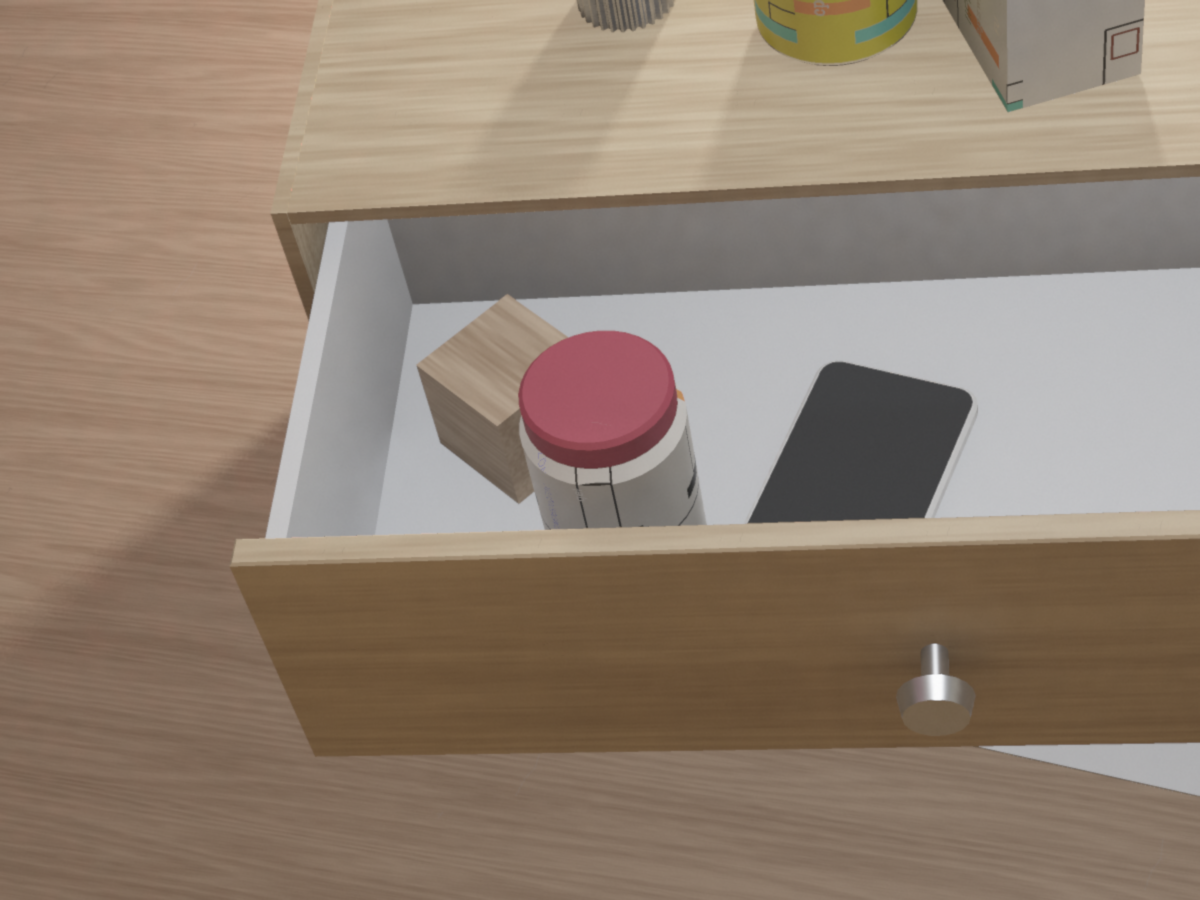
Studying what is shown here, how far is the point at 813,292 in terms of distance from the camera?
1.026 m

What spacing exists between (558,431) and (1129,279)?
305 millimetres

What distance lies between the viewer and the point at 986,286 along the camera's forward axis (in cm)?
101.3

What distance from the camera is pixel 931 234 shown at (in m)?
0.998

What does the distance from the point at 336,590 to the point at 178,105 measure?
2.194 feet

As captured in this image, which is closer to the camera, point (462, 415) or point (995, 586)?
point (995, 586)

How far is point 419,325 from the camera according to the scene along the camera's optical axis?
104.8cm

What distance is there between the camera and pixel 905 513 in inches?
36.60

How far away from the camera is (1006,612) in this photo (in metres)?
0.797

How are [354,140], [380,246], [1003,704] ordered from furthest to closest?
[380,246] > [354,140] > [1003,704]

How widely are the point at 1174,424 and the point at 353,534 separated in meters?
0.345

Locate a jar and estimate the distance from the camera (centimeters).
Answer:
[608,435], 83.7 centimeters

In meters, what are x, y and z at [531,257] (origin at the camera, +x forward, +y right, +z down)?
(1.027, -0.031, -0.087)

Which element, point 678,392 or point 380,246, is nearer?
point 678,392

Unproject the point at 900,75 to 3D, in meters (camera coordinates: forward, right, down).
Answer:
(0.906, 0.120, -0.149)

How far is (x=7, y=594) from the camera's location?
117.8 cm

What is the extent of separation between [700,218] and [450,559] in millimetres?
266

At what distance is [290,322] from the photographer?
1274 millimetres
